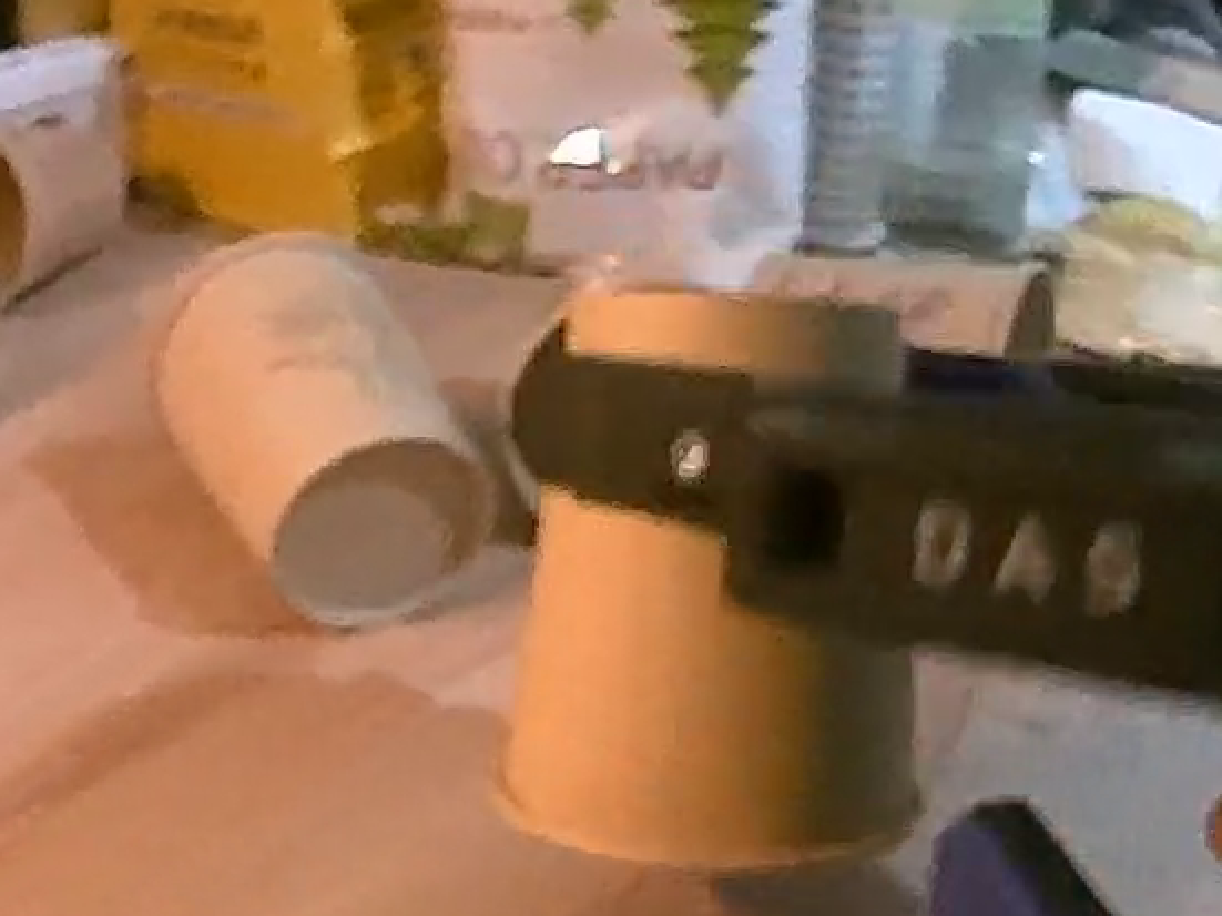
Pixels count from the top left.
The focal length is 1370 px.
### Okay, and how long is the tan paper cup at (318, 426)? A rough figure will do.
0.10 m

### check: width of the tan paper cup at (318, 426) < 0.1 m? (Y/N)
Y

